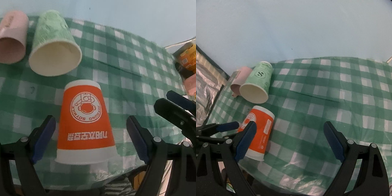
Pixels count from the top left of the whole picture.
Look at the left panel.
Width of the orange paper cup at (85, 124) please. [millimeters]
62 mm
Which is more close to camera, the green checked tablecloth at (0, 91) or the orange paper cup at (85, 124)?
the orange paper cup
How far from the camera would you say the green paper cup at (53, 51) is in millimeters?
184 mm
